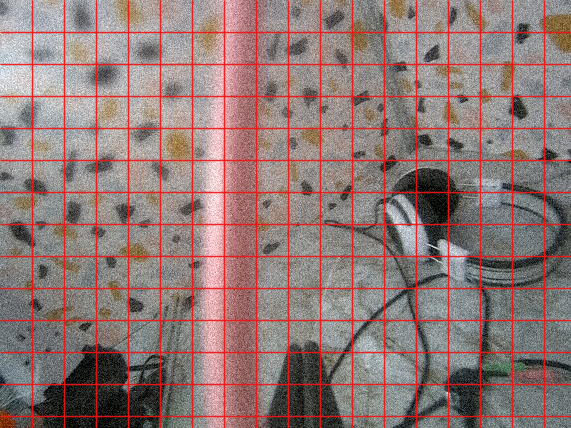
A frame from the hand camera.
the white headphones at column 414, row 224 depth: 14.2 inches
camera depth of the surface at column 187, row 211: 26.9 inches
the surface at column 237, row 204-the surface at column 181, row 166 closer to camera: the surface at column 237, row 204
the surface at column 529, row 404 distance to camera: 9.0 inches
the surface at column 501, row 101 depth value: 18.8 inches
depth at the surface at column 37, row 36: 21.2 inches
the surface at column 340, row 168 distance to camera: 29.3 inches
